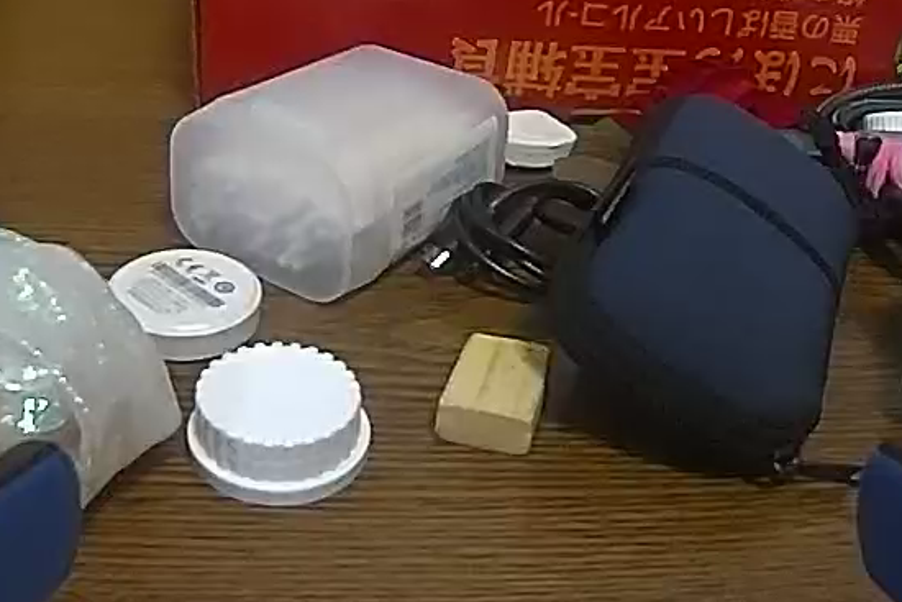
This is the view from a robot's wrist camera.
(1) A tight bounding box around the round white disc must grow to also include the navy pouch. Which side edge has to be pushed outward, the right or left one?
Solution: right
(2) If a cursor that belongs on the navy pouch sat on the white cap at pixel (276, 425) instead, which way would it be off, left or right?
Solution: left
(3) Is it false that the wooden block at pixel (494, 392) is bigger than the frosted plastic case at pixel (341, 163) in real life?
Solution: yes
(4) Put a dot at the midpoint of the white cap at pixel (276, 425) and the wooden block at pixel (494, 392): is the wooden block at pixel (494, 392) to the dot's right or left?
Solution: right
(5) Turn this picture through a full turn: is the round white disc then on the left or right of it?
Solution: left
